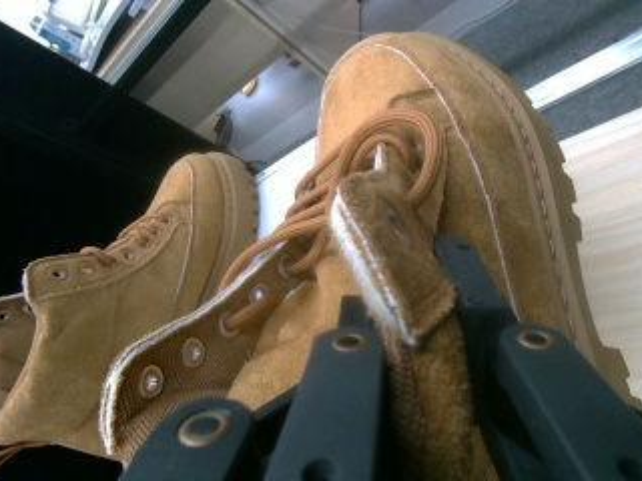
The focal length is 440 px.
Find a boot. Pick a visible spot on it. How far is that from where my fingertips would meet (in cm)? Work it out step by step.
Where the fingertips would meet: at (412, 266), depth ≈ 11.2 cm
Boot: at (53, 333), depth ≈ 24.2 cm
Ahead = object depth − fingertip depth = 24.2 − 11.2 = 13.0 cm
Right of the fingertips ≈ -19.0 cm
Down from the fingertips ≈ 4.5 cm
Distance = √(ahead² + right² + down²) = √(13.0² + (-19.0)² + 4.5²) = 23.5 cm
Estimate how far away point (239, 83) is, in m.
1.946
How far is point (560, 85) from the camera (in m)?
1.185
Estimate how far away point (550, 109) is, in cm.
119.0
